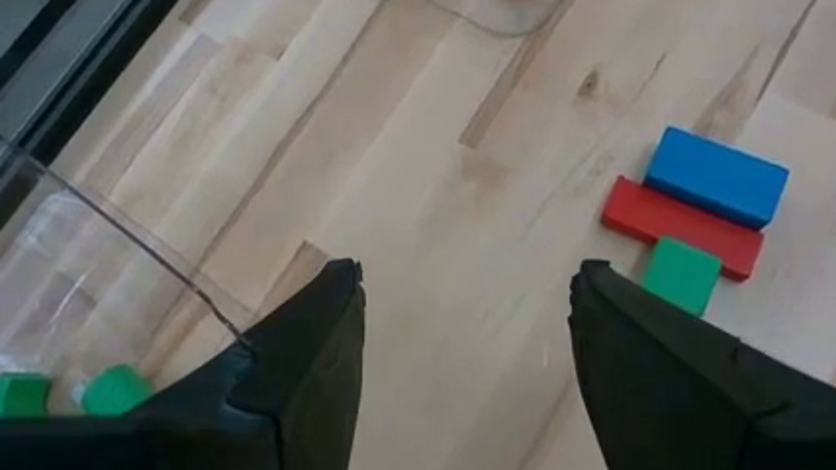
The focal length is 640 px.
is the blue block at (707, 173) over 6 cm wide
=> No
Figure out the length of the blue block at (707, 173). (in cm) Leave out the unit.
=> 5.9
Where along the depth axis is the green block at (682, 277), counting from the camera? (in cm) Leave out the unit.
=> 29.4
